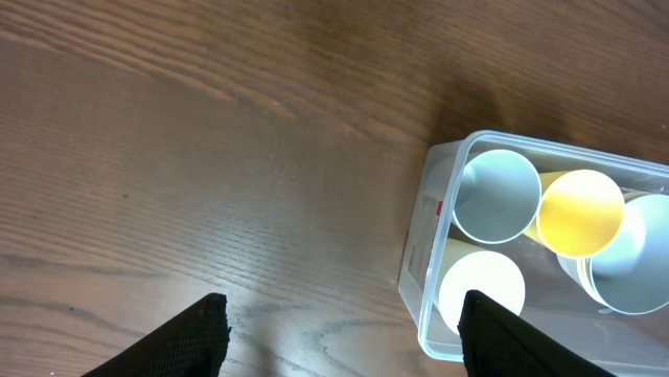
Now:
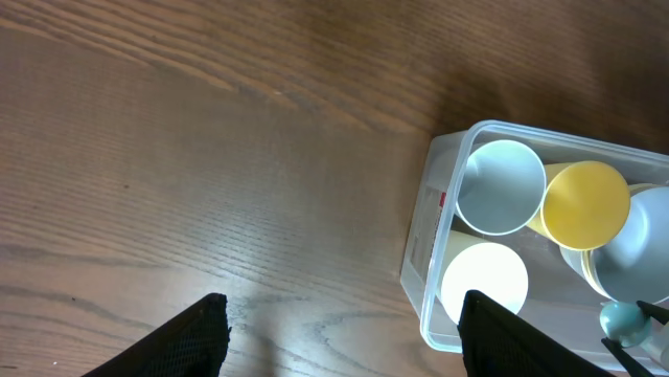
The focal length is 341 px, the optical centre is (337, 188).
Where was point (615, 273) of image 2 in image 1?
[612, 281]
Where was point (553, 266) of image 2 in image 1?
[550, 274]
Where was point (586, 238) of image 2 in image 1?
[582, 245]
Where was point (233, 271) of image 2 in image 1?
[232, 280]
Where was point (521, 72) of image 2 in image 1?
[516, 82]
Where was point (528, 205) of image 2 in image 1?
[524, 213]
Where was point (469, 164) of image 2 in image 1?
[466, 173]
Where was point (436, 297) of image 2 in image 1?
[434, 305]
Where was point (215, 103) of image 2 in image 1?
[214, 113]
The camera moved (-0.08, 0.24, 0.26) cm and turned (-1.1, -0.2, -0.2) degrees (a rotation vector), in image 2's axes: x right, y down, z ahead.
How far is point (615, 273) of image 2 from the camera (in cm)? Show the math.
In image 1: (612, 281)
Lens distortion: small
With the camera's turn undone = (612, 281) rotated by (1.1, 0.2, 0.2) degrees = (612, 275)
Disparity in x = 612 - 615 = -3 px, too small to triangulate
Depth ≈ 36.5 cm
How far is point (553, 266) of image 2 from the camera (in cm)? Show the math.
In image 1: (550, 274)
Lens distortion: small
With the camera's turn undone = (550, 274) rotated by (1.1, 0.2, 0.2) degrees = (550, 268)
Disparity in x = 550 - 553 = -3 px, too small to triangulate
Depth ≈ 38.4 cm
